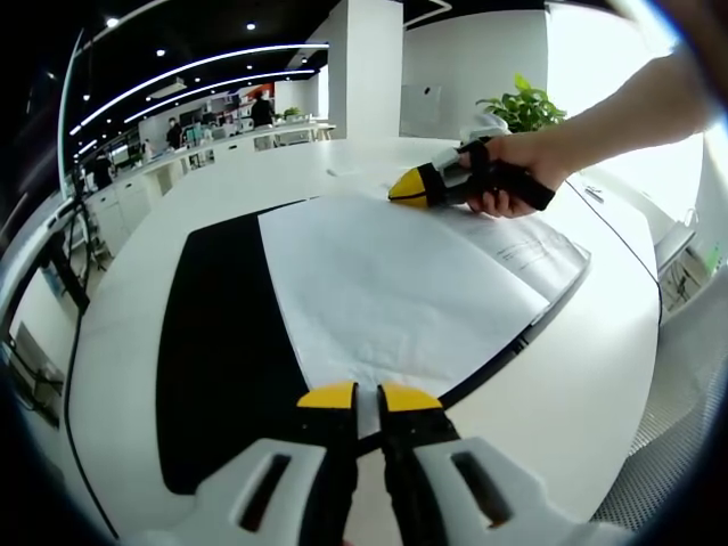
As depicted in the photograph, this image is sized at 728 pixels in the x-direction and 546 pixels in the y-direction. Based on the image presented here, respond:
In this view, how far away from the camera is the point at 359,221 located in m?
0.268

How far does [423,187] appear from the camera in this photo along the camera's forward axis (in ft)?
0.868

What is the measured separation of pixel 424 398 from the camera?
9.2 centimetres

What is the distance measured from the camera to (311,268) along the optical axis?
204 mm

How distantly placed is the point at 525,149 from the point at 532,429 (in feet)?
0.841

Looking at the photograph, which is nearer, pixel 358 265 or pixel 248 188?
pixel 358 265

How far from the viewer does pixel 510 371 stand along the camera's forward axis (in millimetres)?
124

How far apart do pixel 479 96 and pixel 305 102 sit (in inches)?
213.84

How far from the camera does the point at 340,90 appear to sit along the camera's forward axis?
2.231 meters

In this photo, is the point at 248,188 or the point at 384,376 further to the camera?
the point at 248,188

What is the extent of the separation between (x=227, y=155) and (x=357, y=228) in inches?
86.45

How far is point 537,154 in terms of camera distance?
0.601 ft

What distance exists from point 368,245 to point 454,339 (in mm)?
121

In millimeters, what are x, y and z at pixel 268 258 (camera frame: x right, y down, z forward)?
(-93, -14, 221)

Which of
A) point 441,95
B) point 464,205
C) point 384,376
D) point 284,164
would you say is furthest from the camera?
point 441,95

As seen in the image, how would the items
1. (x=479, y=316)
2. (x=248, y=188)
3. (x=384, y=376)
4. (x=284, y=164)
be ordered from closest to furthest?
1. (x=384, y=376)
2. (x=479, y=316)
3. (x=248, y=188)
4. (x=284, y=164)

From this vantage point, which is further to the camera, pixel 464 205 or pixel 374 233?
pixel 464 205

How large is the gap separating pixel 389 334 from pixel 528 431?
4.31 inches

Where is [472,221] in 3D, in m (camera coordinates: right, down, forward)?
(0.128, -0.061, 0.259)

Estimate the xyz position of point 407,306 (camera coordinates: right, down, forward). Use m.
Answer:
(0.030, 0.023, 0.166)

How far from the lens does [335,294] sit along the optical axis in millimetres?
178

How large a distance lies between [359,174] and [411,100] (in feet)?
11.164

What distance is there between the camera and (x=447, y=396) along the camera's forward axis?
0.382ft
